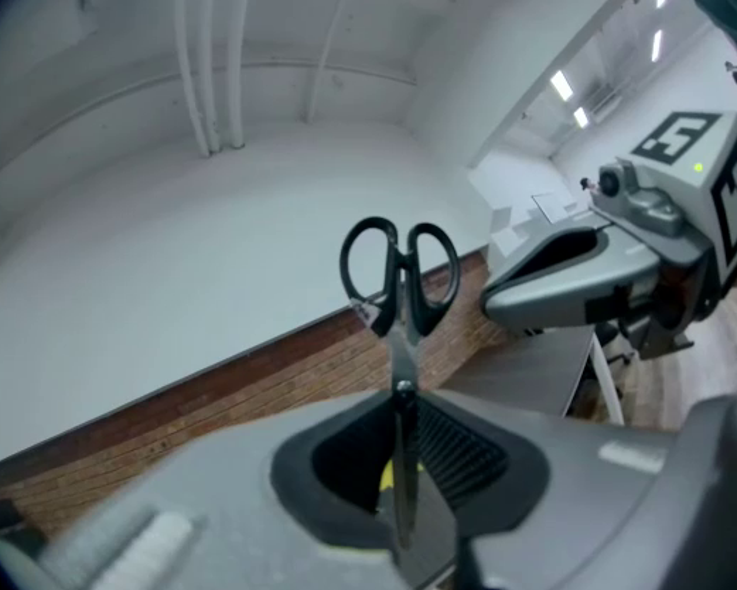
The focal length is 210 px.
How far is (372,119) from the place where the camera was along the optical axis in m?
1.898

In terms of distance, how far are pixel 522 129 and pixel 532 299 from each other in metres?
5.211

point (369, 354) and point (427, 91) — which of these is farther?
point (427, 91)

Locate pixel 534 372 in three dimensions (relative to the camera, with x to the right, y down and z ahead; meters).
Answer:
(0.685, 0.339, 0.720)

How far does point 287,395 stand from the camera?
3.290ft

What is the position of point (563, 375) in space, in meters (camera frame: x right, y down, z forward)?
(0.701, 0.308, 0.572)

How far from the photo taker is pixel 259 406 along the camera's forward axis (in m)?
0.946

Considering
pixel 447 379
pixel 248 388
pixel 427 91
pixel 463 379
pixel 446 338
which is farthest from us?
pixel 427 91

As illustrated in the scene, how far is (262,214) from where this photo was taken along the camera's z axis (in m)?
1.160

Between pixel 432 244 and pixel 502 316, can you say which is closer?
pixel 502 316

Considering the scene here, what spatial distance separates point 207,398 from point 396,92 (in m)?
2.883

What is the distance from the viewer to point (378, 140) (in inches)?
69.93

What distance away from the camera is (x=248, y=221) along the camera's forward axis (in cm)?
112.0

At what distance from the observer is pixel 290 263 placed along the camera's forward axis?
1.108m

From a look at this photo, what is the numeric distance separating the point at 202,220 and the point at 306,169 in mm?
761

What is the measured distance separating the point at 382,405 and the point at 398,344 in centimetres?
3.1

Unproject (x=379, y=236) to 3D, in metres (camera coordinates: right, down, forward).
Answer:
(0.069, -0.372, 1.337)

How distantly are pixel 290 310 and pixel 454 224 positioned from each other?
1.414 metres

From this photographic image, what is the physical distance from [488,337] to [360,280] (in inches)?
43.00

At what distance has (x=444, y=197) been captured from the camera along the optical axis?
1.741 metres

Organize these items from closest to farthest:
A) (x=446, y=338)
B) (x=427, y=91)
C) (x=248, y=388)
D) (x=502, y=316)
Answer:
(x=502, y=316), (x=248, y=388), (x=446, y=338), (x=427, y=91)

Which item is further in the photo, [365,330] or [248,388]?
[365,330]

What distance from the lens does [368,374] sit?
3.785 ft
